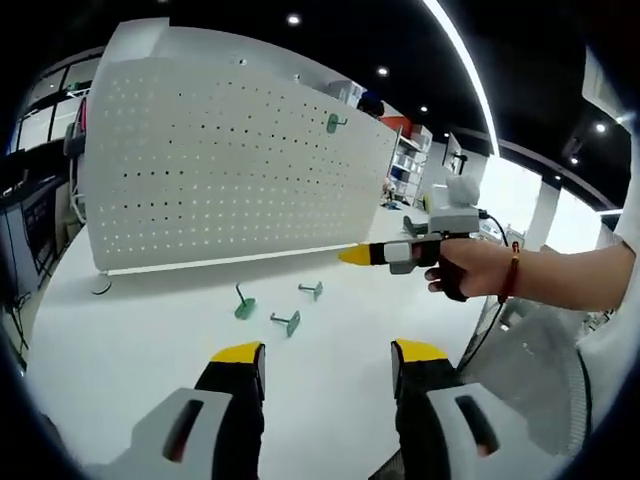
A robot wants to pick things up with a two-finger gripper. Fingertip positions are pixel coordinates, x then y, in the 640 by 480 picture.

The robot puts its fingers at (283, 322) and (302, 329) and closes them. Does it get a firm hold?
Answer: Yes

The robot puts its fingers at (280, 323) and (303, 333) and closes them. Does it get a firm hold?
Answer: Yes

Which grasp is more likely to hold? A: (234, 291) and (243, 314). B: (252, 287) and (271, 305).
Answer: A

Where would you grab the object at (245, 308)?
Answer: [[229, 302], [261, 304]]

